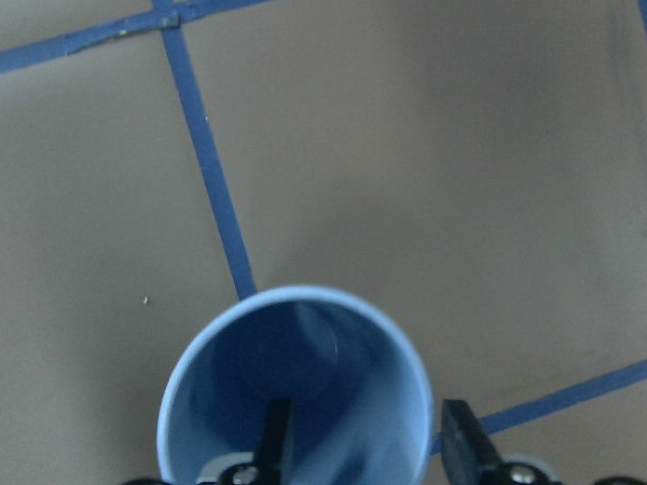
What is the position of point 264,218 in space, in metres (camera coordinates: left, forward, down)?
(0.029, 0.244, -0.012)

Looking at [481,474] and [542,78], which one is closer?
[481,474]

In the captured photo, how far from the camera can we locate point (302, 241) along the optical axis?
24.5cm

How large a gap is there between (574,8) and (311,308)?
0.672ft

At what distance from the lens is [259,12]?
244 millimetres

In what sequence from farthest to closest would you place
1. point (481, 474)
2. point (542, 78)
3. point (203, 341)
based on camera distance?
point (542, 78)
point (203, 341)
point (481, 474)

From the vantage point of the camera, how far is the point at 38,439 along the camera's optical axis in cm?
23.5

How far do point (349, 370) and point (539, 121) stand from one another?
158mm

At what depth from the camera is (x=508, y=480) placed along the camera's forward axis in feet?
0.354

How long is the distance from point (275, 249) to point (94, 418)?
11.8cm

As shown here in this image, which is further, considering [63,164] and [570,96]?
[570,96]

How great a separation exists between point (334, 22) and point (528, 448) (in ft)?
0.776

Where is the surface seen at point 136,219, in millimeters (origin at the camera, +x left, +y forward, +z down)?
(89, 239, -11)

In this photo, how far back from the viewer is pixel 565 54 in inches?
10.13

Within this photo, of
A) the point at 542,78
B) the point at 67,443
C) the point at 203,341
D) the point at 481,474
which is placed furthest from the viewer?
the point at 542,78

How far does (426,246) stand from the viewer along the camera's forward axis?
0.251 metres

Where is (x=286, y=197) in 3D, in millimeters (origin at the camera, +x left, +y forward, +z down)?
(18, 245, -22)

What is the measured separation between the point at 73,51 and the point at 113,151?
0.165 ft

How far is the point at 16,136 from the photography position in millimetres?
235

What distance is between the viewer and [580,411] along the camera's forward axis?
257 millimetres

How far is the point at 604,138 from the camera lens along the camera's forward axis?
259 millimetres

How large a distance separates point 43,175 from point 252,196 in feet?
0.320
